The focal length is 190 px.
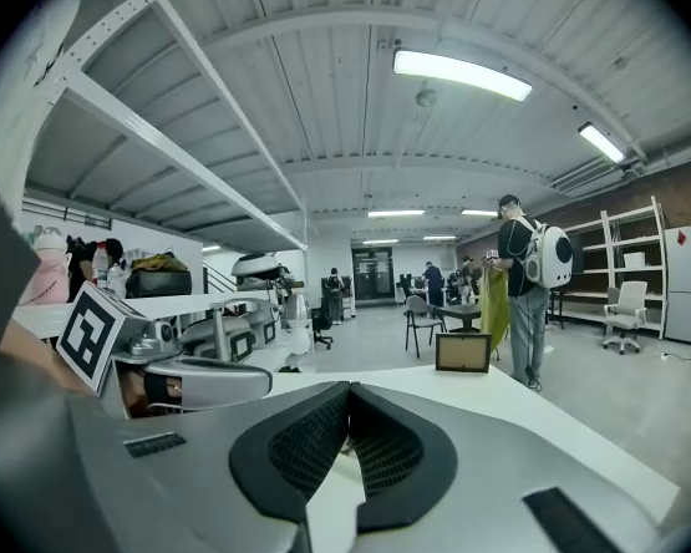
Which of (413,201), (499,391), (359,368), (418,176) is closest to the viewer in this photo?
(499,391)

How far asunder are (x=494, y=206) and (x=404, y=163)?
324.2cm

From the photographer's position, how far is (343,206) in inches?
161.20

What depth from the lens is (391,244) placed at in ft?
14.59

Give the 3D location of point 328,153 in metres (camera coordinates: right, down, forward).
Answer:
(-0.252, -1.716, 2.390)

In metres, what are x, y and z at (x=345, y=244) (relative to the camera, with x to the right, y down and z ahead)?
(-0.002, -0.723, 4.244)

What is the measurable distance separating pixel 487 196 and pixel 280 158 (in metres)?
4.24

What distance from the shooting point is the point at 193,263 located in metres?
2.80

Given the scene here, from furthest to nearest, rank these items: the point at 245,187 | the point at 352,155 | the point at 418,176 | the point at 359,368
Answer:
the point at 418,176
the point at 352,155
the point at 359,368
the point at 245,187

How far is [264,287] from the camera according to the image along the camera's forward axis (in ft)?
3.39

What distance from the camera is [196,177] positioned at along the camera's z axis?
48.7cm

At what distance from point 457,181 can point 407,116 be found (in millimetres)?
1911

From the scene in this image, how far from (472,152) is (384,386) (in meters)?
3.29

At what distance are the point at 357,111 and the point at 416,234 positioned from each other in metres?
3.14

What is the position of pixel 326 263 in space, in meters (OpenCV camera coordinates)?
(-0.421, -0.296, 4.223)

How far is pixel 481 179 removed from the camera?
287.1 cm

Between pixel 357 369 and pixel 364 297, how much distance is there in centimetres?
230.9

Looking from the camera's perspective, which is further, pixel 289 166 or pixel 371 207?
pixel 371 207

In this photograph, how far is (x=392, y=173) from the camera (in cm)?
289.2

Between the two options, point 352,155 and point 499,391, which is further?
point 352,155

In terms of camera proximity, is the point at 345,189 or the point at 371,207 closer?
the point at 345,189

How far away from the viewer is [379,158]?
8.024 feet

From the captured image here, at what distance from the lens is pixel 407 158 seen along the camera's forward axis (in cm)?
242.6
